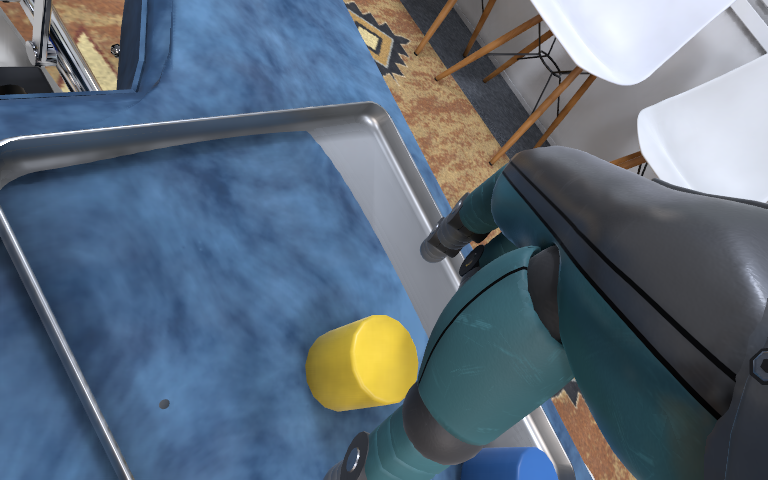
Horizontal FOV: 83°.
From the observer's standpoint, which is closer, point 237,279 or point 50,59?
point 237,279

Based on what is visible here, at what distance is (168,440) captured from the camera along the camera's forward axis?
16.3 cm

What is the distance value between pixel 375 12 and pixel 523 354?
5.665 ft

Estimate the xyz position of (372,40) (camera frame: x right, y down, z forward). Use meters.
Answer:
(-0.039, -0.679, 1.475)

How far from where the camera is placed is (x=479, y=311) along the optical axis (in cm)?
9.0

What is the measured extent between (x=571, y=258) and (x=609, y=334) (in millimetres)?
18

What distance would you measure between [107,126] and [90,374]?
10.8 centimetres

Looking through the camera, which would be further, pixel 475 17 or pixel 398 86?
pixel 475 17

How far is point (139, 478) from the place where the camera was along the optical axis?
0.153m

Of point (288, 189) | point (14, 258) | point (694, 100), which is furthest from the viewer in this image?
point (694, 100)

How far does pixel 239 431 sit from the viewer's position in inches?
7.10

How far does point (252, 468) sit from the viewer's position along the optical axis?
179 millimetres

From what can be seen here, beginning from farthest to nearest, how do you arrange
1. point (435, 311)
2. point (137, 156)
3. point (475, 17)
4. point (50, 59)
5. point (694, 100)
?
point (475, 17)
point (694, 100)
point (50, 59)
point (435, 311)
point (137, 156)

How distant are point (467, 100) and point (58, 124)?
5.439 ft

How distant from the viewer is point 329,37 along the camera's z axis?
327 millimetres

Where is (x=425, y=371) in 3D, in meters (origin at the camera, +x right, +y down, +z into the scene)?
(0.010, 0.031, 0.103)

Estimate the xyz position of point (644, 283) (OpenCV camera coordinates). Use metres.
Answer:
(0.038, 0.006, 0.063)

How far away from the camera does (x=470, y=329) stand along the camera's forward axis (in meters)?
0.091

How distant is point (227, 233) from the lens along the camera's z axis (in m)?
0.209

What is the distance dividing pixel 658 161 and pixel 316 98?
47.83 inches

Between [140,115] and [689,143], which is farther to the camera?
[689,143]

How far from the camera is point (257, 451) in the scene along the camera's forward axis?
182mm

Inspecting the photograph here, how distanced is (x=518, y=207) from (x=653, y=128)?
148.8 cm
